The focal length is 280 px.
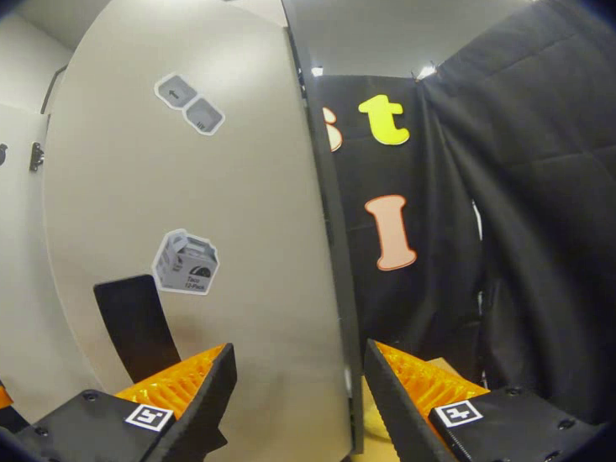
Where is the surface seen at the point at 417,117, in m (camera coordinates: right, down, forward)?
(0.494, -0.579, 1.037)

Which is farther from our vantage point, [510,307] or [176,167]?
[510,307]

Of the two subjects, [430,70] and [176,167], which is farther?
[430,70]

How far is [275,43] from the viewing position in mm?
238

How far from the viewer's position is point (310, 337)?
0.812 feet

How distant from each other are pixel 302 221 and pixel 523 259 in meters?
0.753

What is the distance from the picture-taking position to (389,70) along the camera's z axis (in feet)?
3.492

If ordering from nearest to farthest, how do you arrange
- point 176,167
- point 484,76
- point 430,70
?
point 176,167 → point 484,76 → point 430,70

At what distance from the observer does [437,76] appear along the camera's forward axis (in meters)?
0.902

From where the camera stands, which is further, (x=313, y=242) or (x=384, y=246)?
(x=384, y=246)

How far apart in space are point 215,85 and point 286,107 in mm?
80

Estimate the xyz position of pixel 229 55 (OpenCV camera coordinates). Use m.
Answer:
(-0.083, -0.221, 0.226)

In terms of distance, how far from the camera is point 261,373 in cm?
23.3

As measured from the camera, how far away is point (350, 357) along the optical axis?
0.256 metres

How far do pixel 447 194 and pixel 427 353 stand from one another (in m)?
0.734

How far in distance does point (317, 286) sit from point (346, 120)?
3.039 ft

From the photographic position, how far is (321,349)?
0.250m

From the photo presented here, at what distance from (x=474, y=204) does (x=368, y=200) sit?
1.363 feet

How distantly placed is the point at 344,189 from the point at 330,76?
614 mm

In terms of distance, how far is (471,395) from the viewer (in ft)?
0.236

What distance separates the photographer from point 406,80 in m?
1.066

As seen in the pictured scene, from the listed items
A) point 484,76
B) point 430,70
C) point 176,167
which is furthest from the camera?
point 430,70

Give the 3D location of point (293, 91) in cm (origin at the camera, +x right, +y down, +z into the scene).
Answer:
(-1.3, -16.5, 24.4)
